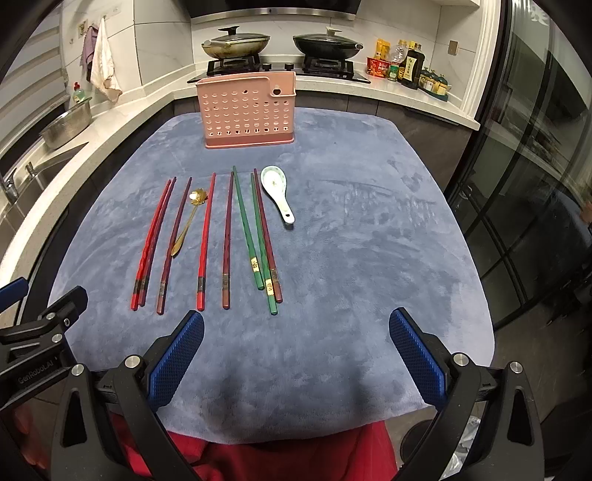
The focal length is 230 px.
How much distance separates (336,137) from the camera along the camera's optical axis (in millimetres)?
469

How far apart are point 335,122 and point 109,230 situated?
56.1 cm

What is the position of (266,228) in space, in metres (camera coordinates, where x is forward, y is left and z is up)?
(0.294, 0.040, 0.026)

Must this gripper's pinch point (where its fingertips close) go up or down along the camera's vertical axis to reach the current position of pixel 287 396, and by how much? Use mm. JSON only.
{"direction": "down", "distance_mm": 100}

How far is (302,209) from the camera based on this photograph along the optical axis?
32.3 cm

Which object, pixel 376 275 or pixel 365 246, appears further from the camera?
pixel 365 246

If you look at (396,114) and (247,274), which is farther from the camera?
(396,114)

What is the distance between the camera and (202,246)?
0.272m

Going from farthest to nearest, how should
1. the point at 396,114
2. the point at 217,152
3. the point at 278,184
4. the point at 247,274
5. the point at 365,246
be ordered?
1. the point at 396,114
2. the point at 217,152
3. the point at 278,184
4. the point at 365,246
5. the point at 247,274

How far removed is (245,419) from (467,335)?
0.884 feet

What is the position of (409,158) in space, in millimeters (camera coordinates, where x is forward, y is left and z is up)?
(445, -253, 203)

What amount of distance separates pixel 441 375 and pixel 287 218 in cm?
25.1

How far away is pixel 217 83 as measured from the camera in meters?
0.311

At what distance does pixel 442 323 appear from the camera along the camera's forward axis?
0.225 metres

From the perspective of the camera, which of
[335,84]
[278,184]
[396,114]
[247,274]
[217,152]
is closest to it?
[247,274]

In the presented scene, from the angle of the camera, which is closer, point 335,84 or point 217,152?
point 217,152

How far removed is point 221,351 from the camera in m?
0.203

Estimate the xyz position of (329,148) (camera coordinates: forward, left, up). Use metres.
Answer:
(0.434, -0.066, 0.205)

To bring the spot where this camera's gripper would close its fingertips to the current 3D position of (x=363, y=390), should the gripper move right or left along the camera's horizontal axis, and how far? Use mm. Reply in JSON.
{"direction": "right", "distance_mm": 62}

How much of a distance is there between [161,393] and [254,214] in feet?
0.898

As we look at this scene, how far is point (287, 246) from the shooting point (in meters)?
0.283

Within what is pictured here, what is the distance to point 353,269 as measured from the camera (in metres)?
0.267

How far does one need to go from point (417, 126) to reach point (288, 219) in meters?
0.867

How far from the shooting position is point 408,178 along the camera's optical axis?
15.50 inches

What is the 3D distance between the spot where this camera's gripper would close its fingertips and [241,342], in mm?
115

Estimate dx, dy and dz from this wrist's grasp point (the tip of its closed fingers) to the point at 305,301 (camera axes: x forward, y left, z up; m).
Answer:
(0.112, -0.007, -0.020)

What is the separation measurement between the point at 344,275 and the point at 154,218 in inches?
11.30
